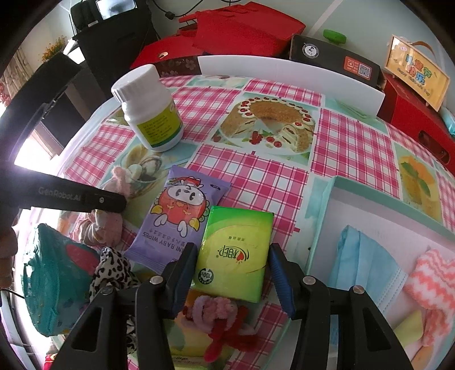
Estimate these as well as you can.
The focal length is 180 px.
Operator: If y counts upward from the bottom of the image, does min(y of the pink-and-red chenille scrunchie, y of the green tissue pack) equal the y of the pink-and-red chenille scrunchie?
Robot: yes
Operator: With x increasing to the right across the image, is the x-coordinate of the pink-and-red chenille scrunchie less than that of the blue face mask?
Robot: yes
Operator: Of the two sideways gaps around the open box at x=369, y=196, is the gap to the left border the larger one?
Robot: yes
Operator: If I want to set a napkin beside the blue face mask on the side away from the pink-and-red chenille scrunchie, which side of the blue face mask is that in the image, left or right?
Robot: right
